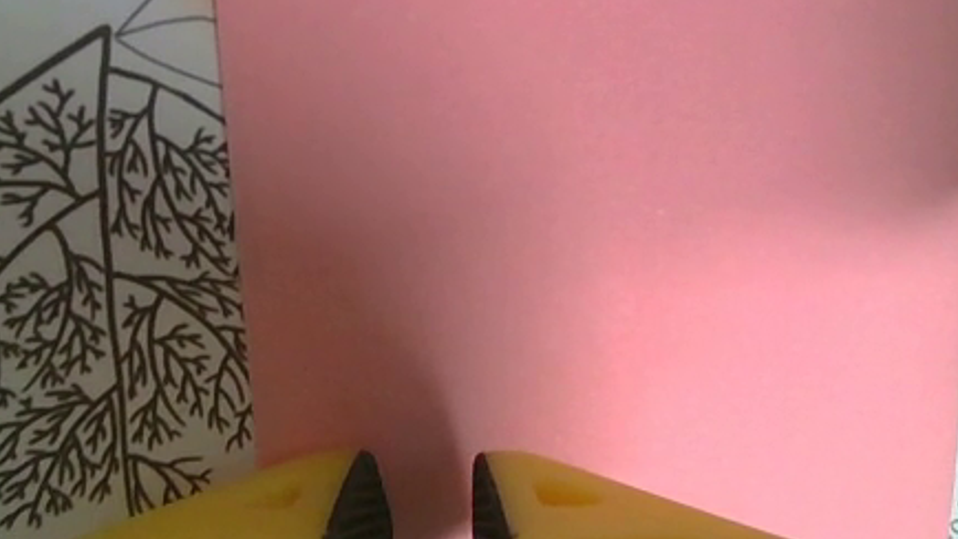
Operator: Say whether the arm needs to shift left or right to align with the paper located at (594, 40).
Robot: Right.
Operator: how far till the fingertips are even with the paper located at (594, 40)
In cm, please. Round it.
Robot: 2 cm.
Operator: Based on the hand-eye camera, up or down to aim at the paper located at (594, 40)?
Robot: Up.
